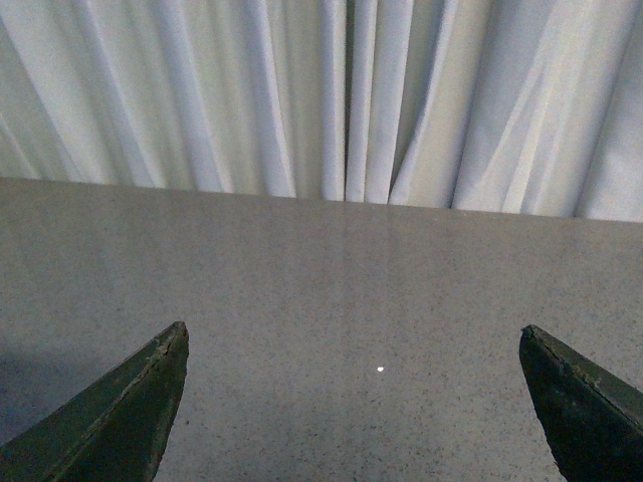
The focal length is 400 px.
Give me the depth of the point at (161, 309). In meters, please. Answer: 0.463 meters
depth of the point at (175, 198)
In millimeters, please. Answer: 722 millimeters
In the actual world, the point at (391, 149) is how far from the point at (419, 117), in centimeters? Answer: 6.3 centimeters
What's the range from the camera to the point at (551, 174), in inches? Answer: 23.1 inches
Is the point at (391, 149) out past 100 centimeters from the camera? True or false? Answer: False
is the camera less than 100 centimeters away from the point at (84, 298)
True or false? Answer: True
